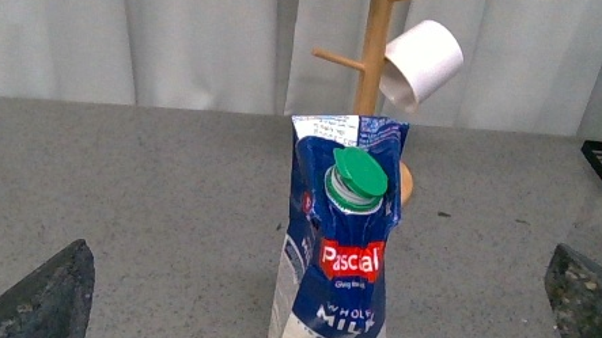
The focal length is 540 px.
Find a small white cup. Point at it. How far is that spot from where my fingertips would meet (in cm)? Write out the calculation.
Where the fingertips would meet: pixel (320, 260), depth ≈ 10.2 cm
Small white cup: pixel (424, 57), depth ≈ 51.2 cm
Ahead = object depth − fingertip depth = 51.2 − 10.2 = 41.0 cm
Right of the fingertips ≈ 14.0 cm
Down from the fingertips ≈ -11.7 cm
Distance = √(ahead² + right² + down²) = √(41.0² + 14.0² + (-11.7)²) = 44.9 cm
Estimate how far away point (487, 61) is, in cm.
67.5
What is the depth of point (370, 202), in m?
0.27
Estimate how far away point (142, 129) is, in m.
0.67
